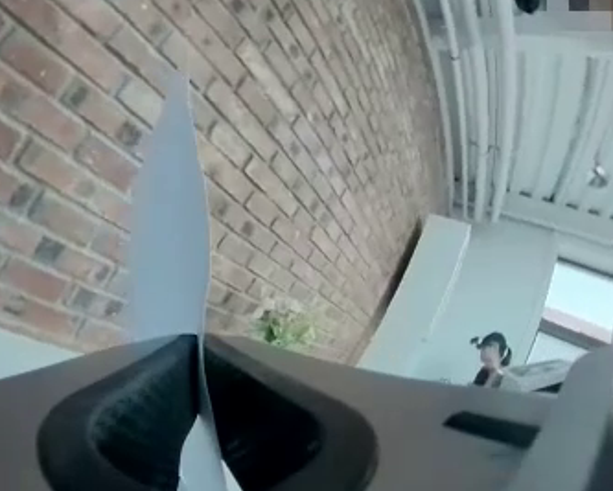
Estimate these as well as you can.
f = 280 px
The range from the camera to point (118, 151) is 37.0 centimetres.
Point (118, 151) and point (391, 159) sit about 120.2 centimetres from each other.
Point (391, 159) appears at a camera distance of 131.6 centimetres.
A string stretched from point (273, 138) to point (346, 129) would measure 36.6 centimetres.
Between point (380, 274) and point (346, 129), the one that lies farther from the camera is point (380, 274).
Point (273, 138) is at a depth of 65.8 centimetres.
